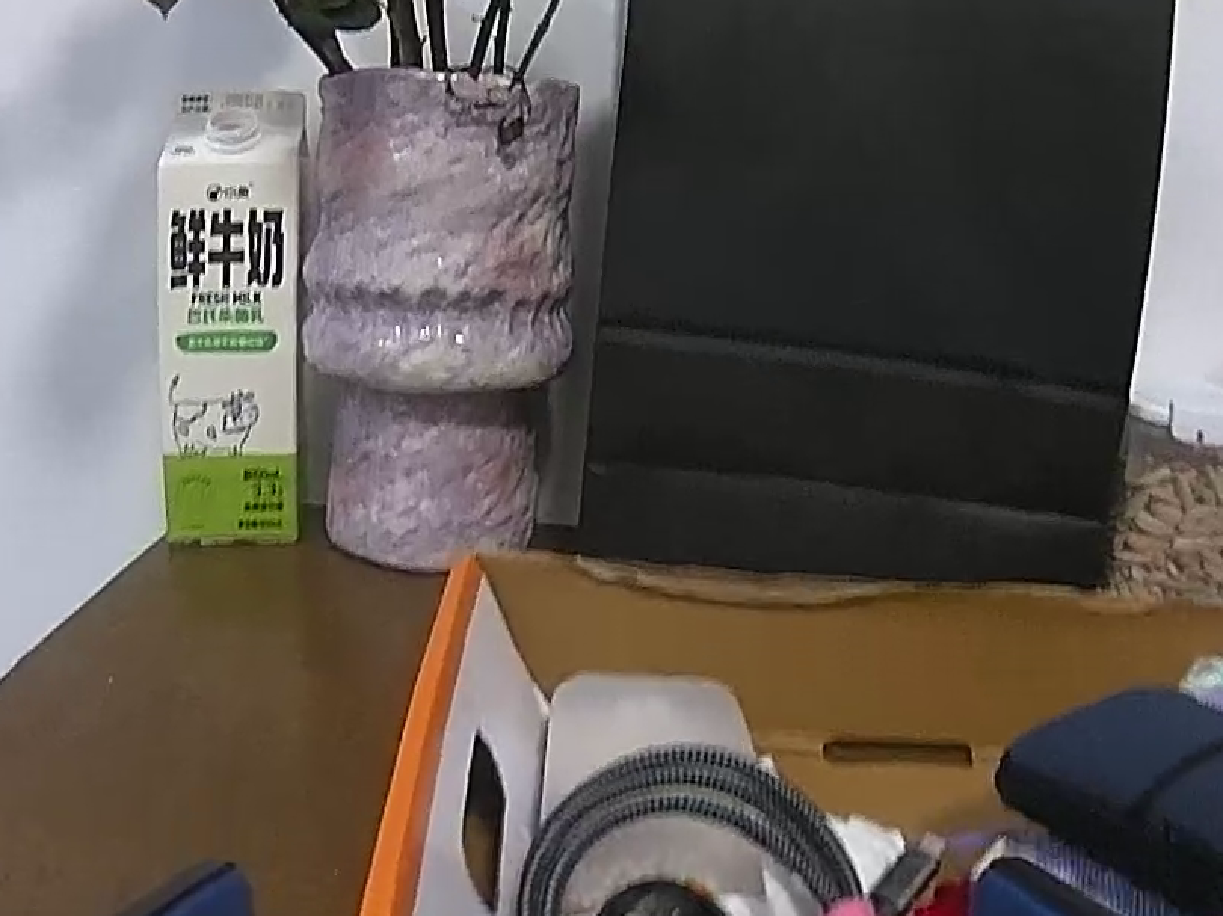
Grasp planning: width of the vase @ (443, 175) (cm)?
12.8cm
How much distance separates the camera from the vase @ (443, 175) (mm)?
472mm
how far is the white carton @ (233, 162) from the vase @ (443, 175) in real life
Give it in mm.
119mm
